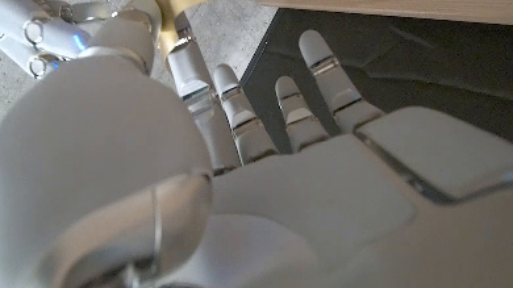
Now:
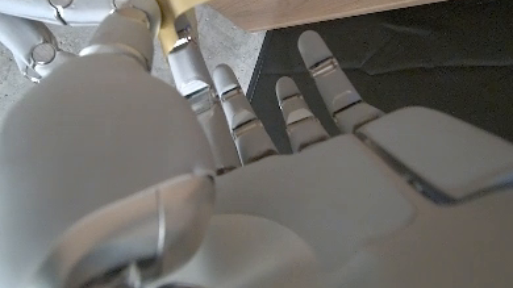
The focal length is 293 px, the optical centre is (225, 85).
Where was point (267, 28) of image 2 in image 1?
[279, 5]
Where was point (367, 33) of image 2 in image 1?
[376, 35]
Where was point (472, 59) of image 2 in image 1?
[470, 86]
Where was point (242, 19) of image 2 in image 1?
out of view
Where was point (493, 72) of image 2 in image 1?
[486, 104]
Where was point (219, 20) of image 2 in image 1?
out of view
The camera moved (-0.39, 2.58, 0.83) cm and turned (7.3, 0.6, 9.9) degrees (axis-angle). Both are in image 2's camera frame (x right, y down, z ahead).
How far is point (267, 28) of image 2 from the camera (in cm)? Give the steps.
Match in image 1: (279, 5)
Lens distortion: small, but non-square pixels can throw off triangulation
Estimated depth: about 79.9 cm
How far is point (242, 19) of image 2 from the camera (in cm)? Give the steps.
Match in image 1: out of view, so can't triangulate
Estimated depth: about 82.6 cm
